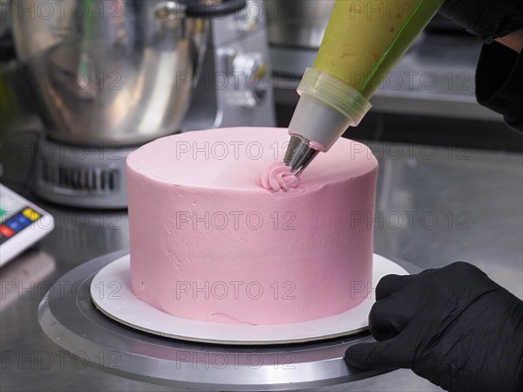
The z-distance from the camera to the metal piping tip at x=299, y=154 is 94 centimeters.
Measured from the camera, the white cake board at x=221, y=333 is 94 centimeters away.
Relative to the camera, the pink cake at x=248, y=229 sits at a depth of 95 centimeters.
